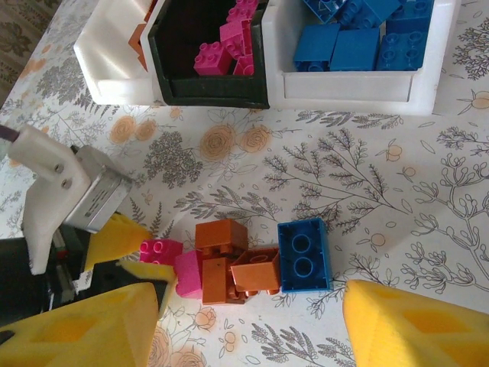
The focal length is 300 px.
From the jaws, the blue brick at pixel x=302, y=240 is off to the right as seen in the photo.
To align with the gripper, the blue lego at pixel x=313, y=55 must be shifted in the image frame to the left.
Considering only the image's vertical axis, the way the small orange-brown plastic brick at pixel x=255, y=271 lies from the blue lego at pixel x=313, y=55 is down.
